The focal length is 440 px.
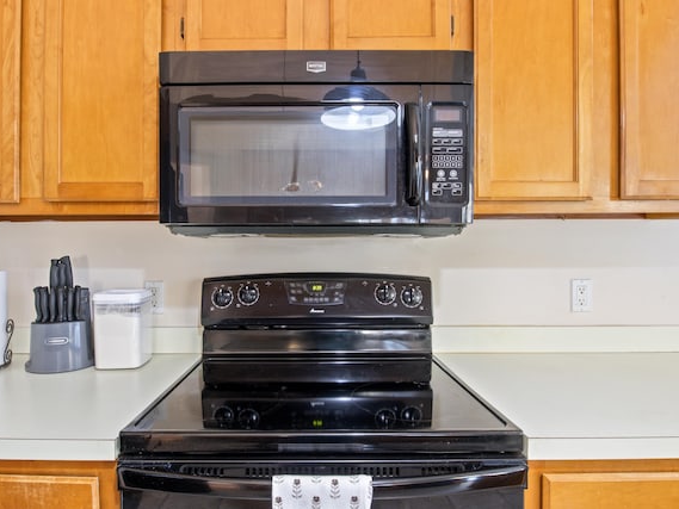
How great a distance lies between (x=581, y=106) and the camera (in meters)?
1.13

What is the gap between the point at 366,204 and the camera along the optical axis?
40.7 inches

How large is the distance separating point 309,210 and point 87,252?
2.87 feet

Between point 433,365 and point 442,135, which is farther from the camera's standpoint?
point 433,365

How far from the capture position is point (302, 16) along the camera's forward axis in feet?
3.72

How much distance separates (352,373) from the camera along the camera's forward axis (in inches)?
47.5

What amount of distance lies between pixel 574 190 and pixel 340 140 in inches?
24.4

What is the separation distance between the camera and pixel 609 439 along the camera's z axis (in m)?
0.83

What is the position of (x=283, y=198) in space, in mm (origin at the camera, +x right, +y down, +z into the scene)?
(-133, -133, 1038)

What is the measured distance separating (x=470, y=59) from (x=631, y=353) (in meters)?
1.09

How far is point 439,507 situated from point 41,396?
91 cm

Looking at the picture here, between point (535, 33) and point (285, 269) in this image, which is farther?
point (285, 269)

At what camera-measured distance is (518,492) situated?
2.69 feet

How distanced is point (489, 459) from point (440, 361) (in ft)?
1.75

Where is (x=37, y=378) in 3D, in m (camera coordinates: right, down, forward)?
(-0.80, 0.33, 1.16)

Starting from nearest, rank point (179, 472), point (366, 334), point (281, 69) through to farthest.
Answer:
1. point (179, 472)
2. point (281, 69)
3. point (366, 334)

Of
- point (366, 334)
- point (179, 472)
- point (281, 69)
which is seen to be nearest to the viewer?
point (179, 472)

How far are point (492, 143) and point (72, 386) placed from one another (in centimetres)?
123

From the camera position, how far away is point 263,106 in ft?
3.40

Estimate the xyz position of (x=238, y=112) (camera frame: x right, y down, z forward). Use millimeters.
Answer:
(-240, -335, 1035)

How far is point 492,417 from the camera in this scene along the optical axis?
898mm

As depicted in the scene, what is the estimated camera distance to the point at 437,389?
111 cm

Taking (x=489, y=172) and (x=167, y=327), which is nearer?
(x=489, y=172)
